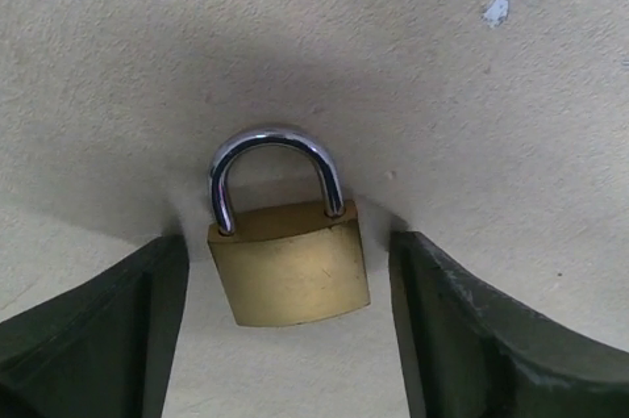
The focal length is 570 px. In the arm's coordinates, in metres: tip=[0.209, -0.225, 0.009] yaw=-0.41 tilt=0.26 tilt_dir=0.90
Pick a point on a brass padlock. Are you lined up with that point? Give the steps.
Brass padlock: at (288, 255)
Going straight down, the gripper lands at: (289, 244)
Gap right in the image ~ -0.001 m
Gap up in the image ~ 0.006 m
Image right, in the arm's axes = (cos(yaw), sin(yaw)) = (cos(-0.41), sin(-0.41)) = (0.917, -0.399)
Image up, in the arm's axes = (-sin(yaw), cos(yaw)) = (0.399, 0.917)
Move = gap right * image right + gap up * image up = -0.001 * (0.917, -0.399) + 0.006 * (0.399, 0.917) = (0.001, 0.006) m
Target = tip + move = (0.209, -0.225) + (0.001, 0.006) = (0.210, -0.219) m
Distance to move = sqrt(0.001**2 + 0.006**2) = 0.006 m
Lined up (within 0.02 m)? 0.006 < 0.02, so yes
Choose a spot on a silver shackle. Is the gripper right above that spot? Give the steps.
Silver shackle: at (270, 136)
Going straight down, the gripper lands at: (289, 244)
Gap right in the image ~ -0.004 m
Gap up in the image ~ 0.033 m
Image right, in the arm's axes = (cos(yaw), sin(yaw)) = (cos(-0.41), sin(-0.41)) = (0.917, -0.399)
Image up, in the arm's axes = (-sin(yaw), cos(yaw)) = (0.399, 0.917)
Move = gap right * image right + gap up * image up = -0.004 * (0.917, -0.399) + 0.033 * (0.399, 0.917) = (0.009, 0.032) m
Target = tip + move = (0.209, -0.225) + (0.009, 0.032) = (0.218, -0.193) m
Distance to move = sqrt(0.009**2 + 0.032**2) = 0.033 m
Lined up (within 0.02 m)? 0.033 >= 0.02, so no
